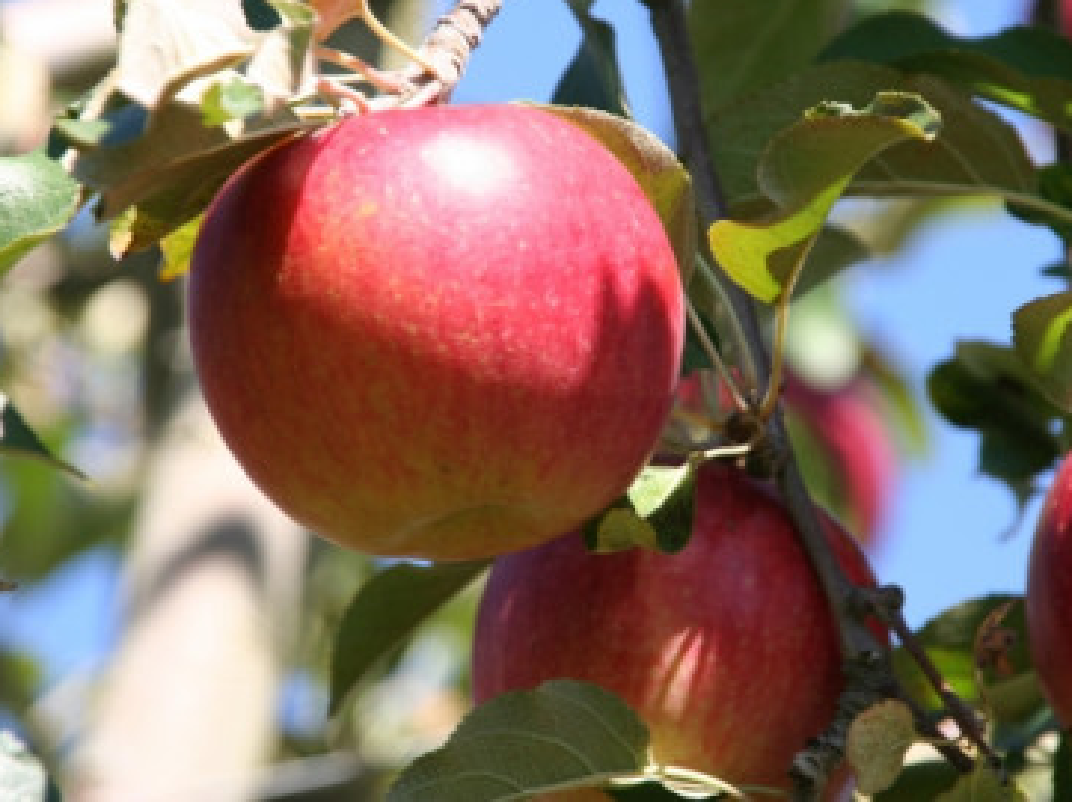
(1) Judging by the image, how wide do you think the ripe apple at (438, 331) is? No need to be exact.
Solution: 0.08 m
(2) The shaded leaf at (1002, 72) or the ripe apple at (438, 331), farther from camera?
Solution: the shaded leaf
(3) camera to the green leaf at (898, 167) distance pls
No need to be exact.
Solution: 0.69 m
